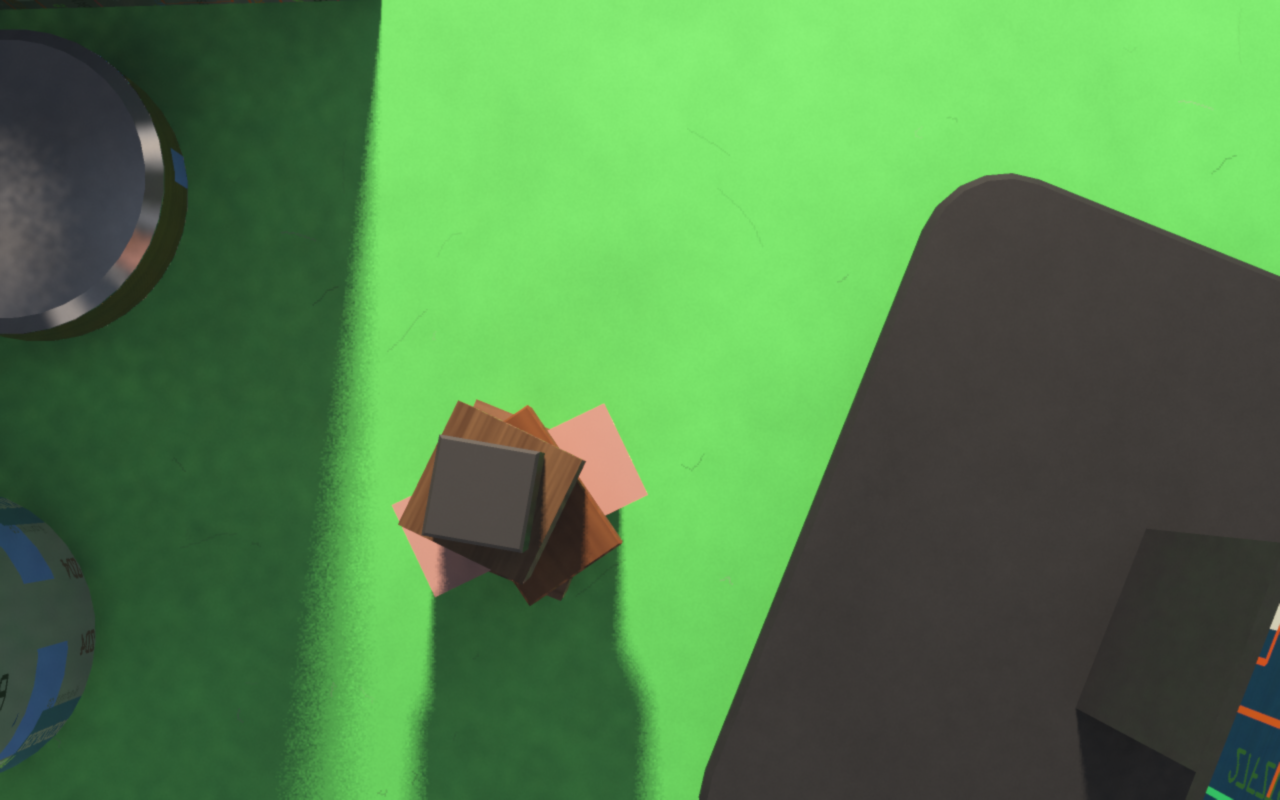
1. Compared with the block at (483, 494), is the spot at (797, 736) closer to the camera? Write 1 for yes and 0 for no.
0
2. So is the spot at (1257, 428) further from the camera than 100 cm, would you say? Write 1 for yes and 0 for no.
0
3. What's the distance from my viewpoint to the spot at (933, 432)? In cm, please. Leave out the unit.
51.2
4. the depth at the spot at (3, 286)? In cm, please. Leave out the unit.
48.9
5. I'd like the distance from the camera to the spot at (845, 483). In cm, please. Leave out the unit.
51.1
